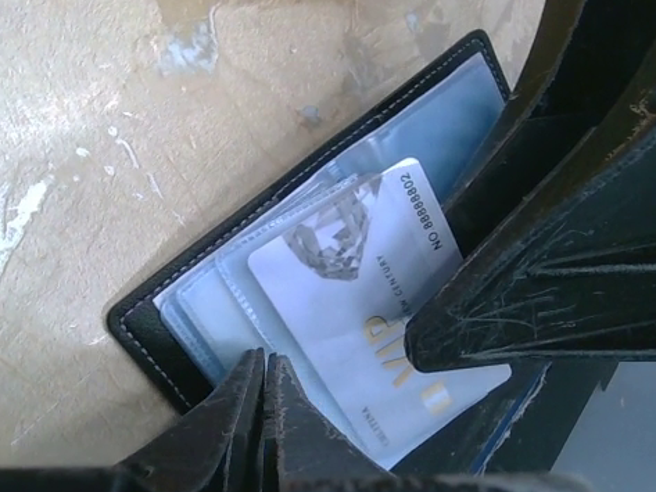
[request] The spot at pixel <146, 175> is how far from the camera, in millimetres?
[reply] Close to 143 mm.
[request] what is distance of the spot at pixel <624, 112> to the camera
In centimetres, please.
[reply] Maybe 11.9 cm.
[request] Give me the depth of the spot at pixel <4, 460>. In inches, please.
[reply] It's about 4.5 in away.
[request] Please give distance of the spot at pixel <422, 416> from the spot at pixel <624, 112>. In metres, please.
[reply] Around 0.105 m.
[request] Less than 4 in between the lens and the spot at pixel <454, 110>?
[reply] no
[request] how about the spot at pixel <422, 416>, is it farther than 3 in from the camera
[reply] yes
